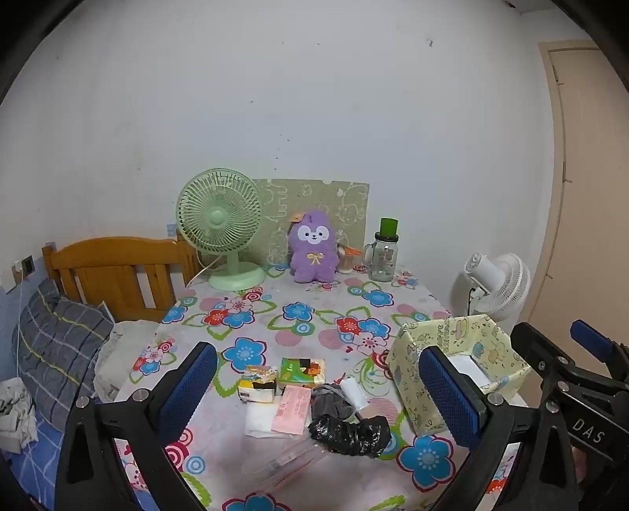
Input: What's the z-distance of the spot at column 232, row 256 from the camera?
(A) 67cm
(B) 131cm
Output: A
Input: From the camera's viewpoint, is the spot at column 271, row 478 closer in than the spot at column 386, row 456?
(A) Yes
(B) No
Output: A
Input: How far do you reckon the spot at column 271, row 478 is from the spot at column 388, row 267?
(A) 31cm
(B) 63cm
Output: B
